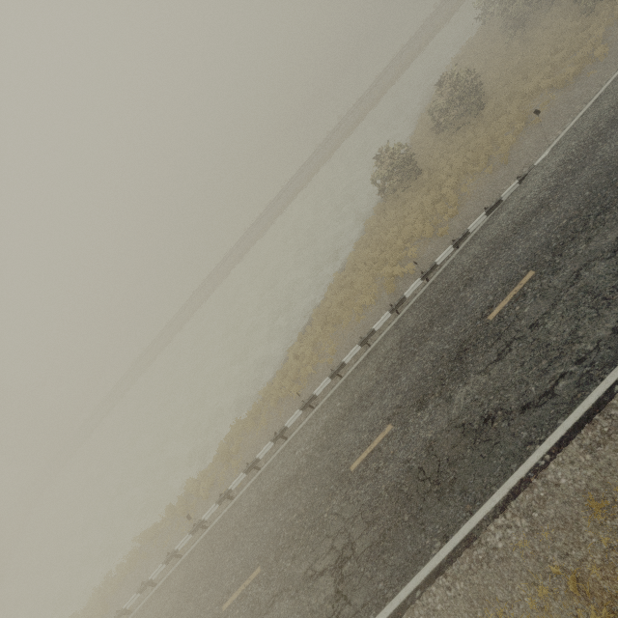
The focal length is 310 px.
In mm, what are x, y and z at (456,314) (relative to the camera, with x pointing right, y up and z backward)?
(5745, -207, -12055)

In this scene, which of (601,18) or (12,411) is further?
(12,411)

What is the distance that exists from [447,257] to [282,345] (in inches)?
460

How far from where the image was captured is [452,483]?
8.98 metres

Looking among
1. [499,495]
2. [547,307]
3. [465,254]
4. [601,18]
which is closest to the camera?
[499,495]

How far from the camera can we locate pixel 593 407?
7.85m

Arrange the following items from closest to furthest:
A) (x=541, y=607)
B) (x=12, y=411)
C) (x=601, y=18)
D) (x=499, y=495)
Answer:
1. (x=541, y=607)
2. (x=499, y=495)
3. (x=601, y=18)
4. (x=12, y=411)

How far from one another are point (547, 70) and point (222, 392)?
28496 mm

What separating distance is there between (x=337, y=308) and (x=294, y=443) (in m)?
7.69

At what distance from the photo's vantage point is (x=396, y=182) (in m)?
19.6

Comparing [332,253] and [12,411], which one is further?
[12,411]

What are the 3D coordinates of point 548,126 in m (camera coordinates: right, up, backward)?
(11.45, 8.73, -14.74)

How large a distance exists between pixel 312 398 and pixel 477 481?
723cm

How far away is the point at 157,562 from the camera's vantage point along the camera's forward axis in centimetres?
1658

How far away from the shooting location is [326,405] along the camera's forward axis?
1424cm

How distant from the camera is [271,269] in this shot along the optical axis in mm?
30938

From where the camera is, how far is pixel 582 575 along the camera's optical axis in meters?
6.56

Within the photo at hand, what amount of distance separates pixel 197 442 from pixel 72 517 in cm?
2102

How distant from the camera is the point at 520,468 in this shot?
26.7ft

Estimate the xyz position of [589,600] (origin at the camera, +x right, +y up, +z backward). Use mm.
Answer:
(5741, -5959, -6324)

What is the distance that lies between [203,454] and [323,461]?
1144 cm

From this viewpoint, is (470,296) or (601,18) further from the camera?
(601,18)
